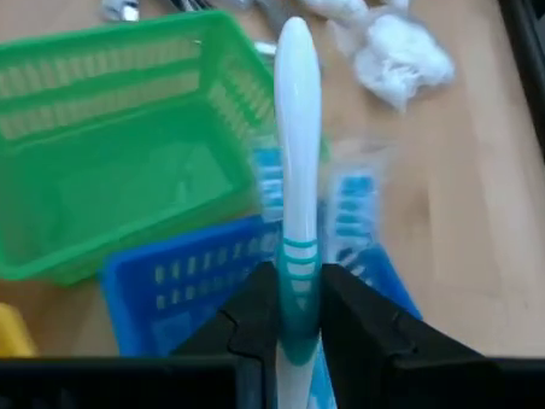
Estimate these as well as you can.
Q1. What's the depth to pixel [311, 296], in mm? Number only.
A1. 96

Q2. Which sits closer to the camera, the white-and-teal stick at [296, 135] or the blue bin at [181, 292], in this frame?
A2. white-and-teal stick

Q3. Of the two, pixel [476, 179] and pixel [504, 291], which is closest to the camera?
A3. pixel [504, 291]

